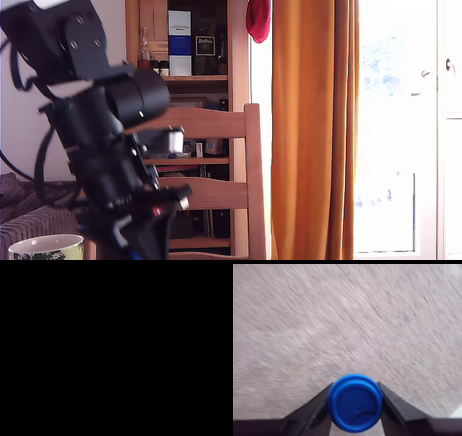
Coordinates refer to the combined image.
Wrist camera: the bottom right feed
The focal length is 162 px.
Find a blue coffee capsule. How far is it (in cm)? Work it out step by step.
Location: (355, 402)
Endpoints: (327, 402), (382, 404)
Apparent span = √((382 − 327)² + (404 − 402)²) = 55 px
Actual span ≈ 3.3 cm
Distance from the camera = focal length × actual span ÷ apparent span = 162 × 3.3 ÷ 55 = 9.7 cm
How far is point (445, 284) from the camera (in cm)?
17.8
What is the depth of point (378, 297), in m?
0.167
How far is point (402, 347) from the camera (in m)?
0.177
